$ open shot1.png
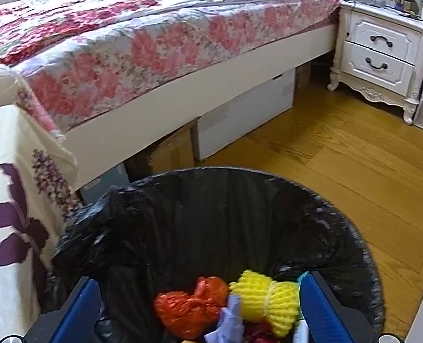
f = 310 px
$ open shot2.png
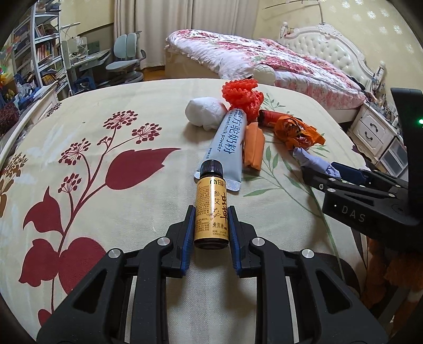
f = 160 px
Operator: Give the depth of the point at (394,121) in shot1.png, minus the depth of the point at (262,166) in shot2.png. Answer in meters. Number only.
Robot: 1.303
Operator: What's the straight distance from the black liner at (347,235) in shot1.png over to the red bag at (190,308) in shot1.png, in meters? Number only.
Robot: 0.158
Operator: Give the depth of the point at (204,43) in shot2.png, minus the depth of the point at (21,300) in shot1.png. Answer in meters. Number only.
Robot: 0.713
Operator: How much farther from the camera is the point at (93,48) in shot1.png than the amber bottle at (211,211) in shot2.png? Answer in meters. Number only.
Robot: 0.526
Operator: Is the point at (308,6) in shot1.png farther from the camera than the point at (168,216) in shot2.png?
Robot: Yep.
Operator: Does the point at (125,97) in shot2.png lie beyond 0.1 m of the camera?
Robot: Yep.
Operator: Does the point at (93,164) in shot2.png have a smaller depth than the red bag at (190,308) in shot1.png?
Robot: Yep.
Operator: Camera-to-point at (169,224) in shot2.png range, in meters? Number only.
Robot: 0.121
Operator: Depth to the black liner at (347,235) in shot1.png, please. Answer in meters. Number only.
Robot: 0.249
